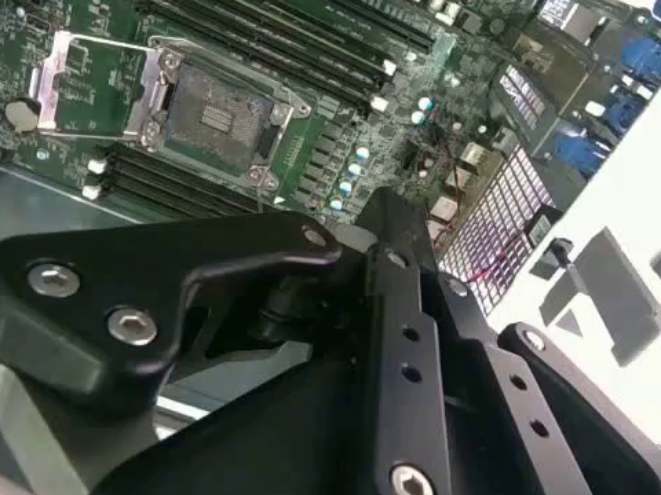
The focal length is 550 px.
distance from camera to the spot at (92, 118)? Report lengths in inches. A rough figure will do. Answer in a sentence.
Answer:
The range from the camera to the spot at (92, 118) is 14 in.
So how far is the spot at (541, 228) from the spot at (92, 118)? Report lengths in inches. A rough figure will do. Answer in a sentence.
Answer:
The distance of the spot at (541, 228) from the spot at (92, 118) is about 11 in.
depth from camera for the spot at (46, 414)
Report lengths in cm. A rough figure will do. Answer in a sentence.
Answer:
The range from the camera to the spot at (46, 414) is 7 cm.
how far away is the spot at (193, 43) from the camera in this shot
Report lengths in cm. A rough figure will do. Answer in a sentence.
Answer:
Measured from the camera, the spot at (193, 43) is 32 cm away.
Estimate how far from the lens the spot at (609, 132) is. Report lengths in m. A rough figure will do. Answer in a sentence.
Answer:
Relative to the camera, the spot at (609, 132) sits at a depth of 0.21 m.
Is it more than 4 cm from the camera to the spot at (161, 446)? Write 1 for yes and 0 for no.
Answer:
1
